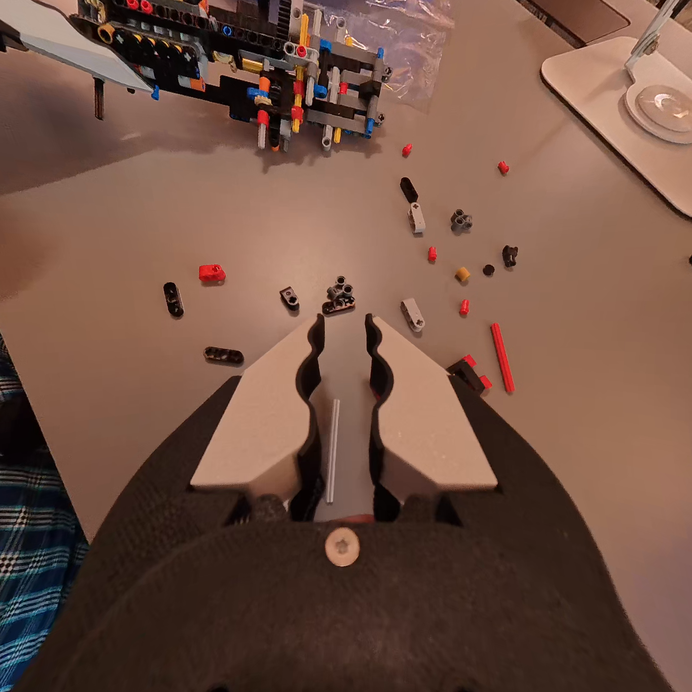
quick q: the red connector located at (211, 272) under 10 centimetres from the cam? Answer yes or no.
No

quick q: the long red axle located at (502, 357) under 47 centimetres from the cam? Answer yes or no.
Yes

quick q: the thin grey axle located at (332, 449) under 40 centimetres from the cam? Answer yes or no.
Yes

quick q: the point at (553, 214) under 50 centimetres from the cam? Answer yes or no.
Yes

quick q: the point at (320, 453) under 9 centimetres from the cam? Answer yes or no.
No

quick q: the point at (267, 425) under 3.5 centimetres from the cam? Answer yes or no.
No

